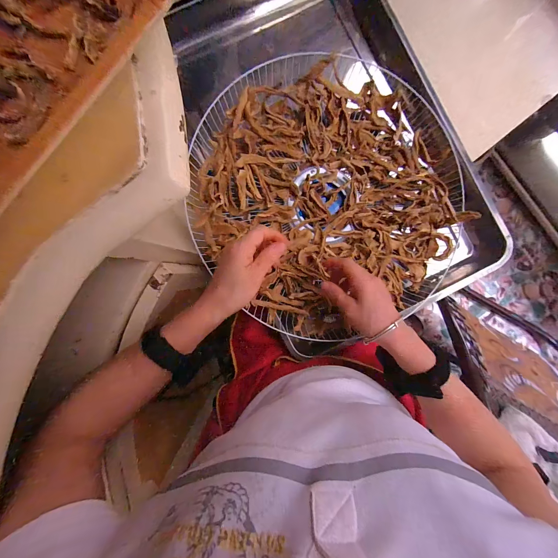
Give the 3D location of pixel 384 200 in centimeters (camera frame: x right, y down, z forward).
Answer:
(18.1, -13.5, 45.2)

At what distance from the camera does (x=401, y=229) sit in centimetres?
45.8

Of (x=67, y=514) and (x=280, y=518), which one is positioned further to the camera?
(x=67, y=514)

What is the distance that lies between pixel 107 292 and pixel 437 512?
31.1cm

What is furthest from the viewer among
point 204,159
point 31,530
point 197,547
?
point 204,159

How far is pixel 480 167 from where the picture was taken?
867 millimetres

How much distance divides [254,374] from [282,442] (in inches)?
10.15

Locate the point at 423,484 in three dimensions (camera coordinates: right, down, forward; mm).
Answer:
(86, 122, 156)

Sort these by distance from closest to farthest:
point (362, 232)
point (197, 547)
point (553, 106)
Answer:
1. point (197, 547)
2. point (362, 232)
3. point (553, 106)

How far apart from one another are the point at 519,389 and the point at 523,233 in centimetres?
59.5

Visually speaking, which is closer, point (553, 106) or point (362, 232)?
point (362, 232)

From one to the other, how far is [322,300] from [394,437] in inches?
9.78

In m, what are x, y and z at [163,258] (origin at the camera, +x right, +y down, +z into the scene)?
(-0.144, -0.026, 0.328)

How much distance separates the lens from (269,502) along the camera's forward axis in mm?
158

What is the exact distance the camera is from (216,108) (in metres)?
0.39

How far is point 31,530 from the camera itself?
16.8cm

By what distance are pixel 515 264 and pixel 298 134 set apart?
2.987 feet

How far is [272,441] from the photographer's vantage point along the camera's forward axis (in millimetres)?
185

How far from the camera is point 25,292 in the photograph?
0.540 ft

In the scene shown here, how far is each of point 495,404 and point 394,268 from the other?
335 mm

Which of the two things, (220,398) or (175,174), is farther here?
(220,398)

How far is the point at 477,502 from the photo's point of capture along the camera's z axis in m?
0.15

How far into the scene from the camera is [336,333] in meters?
0.40
